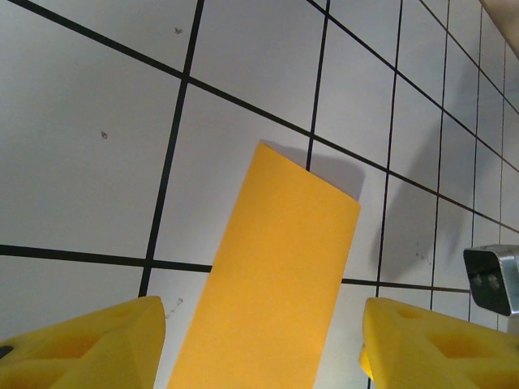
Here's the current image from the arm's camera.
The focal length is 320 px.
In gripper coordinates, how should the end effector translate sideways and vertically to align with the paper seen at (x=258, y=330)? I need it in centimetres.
The gripper should go 0.2 cm left and 8.8 cm down.
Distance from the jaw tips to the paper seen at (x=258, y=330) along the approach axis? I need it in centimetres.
The paper seen at (x=258, y=330): 7.0 cm.
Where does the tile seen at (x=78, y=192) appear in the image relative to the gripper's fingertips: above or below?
The tile seen at (x=78, y=192) appears above the gripper's fingertips in the image.
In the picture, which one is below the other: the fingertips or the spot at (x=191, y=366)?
The spot at (x=191, y=366) appears below the fingertips in the picture.
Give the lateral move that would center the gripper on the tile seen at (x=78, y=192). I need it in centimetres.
Estimate: 8.1 cm left.
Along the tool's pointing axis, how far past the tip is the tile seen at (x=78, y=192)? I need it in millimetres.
The tile seen at (x=78, y=192): 58 mm.
